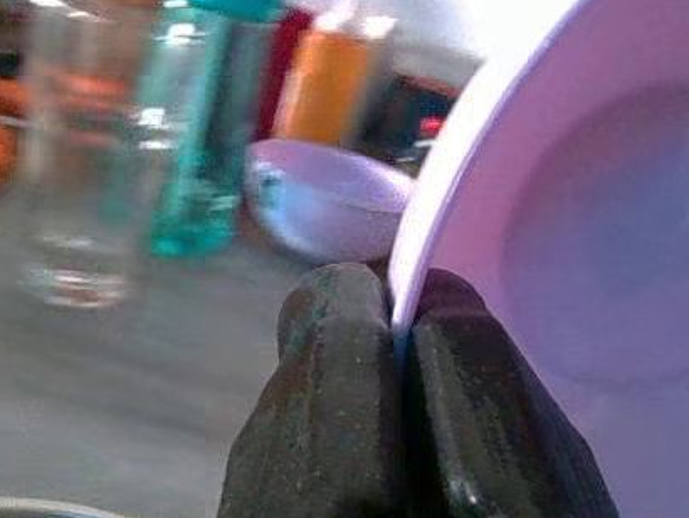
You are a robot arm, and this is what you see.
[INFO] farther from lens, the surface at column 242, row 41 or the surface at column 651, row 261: the surface at column 242, row 41
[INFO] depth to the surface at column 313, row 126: 567 mm
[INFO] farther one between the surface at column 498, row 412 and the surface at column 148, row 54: the surface at column 148, row 54
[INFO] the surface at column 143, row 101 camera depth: 327 mm
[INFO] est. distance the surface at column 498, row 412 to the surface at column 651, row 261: 85 mm
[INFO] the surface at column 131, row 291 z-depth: 370 mm
